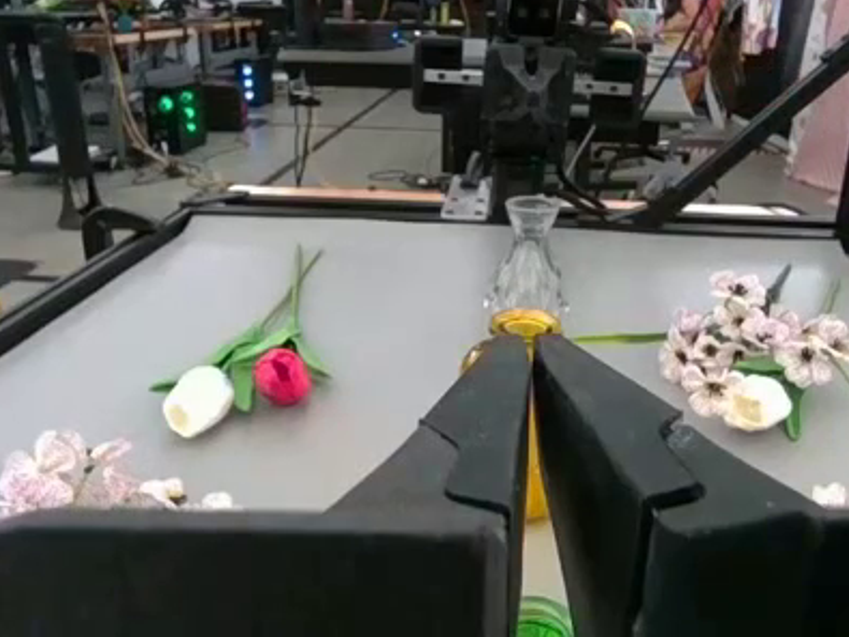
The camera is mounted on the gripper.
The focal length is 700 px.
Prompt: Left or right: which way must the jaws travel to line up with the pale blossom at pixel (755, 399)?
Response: right

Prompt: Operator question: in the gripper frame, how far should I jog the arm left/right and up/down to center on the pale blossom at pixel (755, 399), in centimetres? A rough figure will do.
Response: right by 16 centimetres / down by 16 centimetres

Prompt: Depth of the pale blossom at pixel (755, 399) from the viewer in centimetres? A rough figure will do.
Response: 40 centimetres

